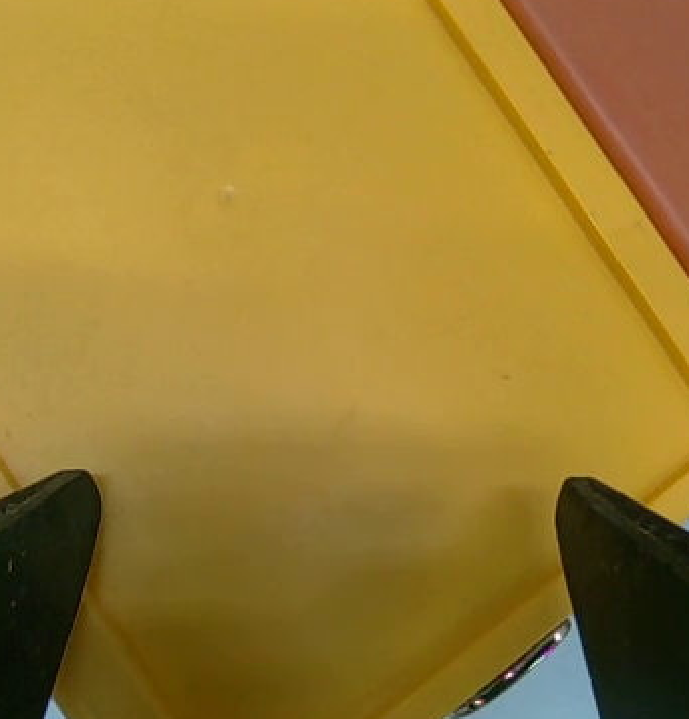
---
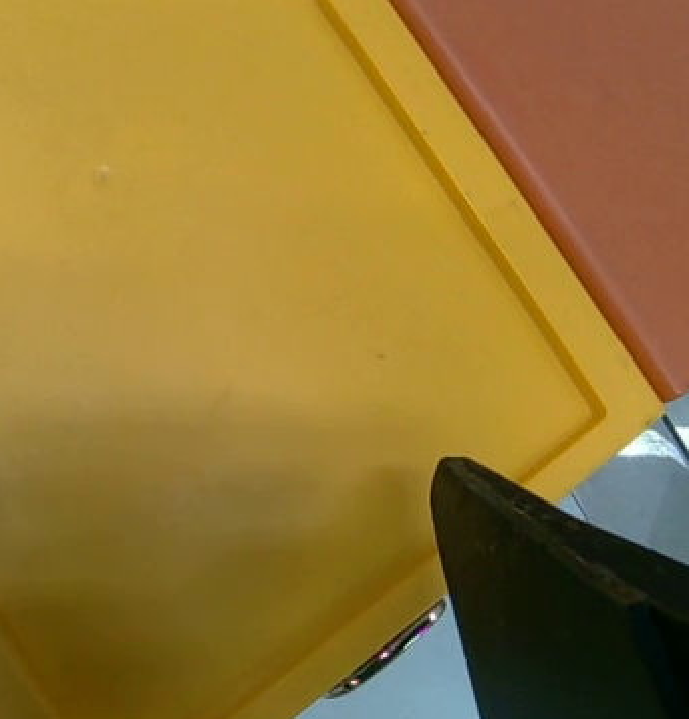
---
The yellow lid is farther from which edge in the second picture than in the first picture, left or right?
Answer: Right
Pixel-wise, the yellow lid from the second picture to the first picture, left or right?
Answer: Right
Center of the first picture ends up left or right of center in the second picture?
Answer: Left
